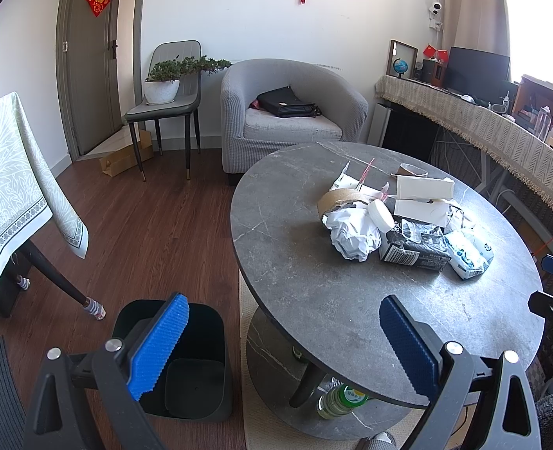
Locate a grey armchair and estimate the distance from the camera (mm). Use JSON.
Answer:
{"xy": [292, 128], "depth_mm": 1054}

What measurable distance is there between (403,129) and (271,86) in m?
0.927

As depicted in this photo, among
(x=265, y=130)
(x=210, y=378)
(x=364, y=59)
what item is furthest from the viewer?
(x=364, y=59)

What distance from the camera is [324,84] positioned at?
120.7 cm

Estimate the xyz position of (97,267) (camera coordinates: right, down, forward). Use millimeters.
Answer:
(-735, 169, 773)

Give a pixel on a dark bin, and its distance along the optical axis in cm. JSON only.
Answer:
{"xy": [190, 364], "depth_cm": 55.3}

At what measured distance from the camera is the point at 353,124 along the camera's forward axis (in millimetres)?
1058

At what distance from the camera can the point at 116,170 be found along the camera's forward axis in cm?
135.5

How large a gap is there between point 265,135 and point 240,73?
42.0 cm

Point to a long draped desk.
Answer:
(519,148)

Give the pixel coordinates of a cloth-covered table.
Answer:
(6,203)

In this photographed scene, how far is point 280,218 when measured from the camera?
0.251 meters

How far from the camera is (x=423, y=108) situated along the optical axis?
1.057m

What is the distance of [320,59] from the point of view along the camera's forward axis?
1.338 m

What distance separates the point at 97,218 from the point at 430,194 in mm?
1351

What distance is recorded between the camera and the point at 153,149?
5.254 ft

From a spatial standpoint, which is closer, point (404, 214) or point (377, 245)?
point (377, 245)

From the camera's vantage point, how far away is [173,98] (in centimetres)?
118.9

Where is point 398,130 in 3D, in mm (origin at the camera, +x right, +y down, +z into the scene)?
(828, -650, 1405)

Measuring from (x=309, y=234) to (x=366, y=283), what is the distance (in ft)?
0.241

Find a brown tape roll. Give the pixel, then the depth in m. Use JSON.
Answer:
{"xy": [341, 199], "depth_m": 0.214}

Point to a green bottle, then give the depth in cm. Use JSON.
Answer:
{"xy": [341, 399], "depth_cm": 29.1}

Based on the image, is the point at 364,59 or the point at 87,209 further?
the point at 364,59
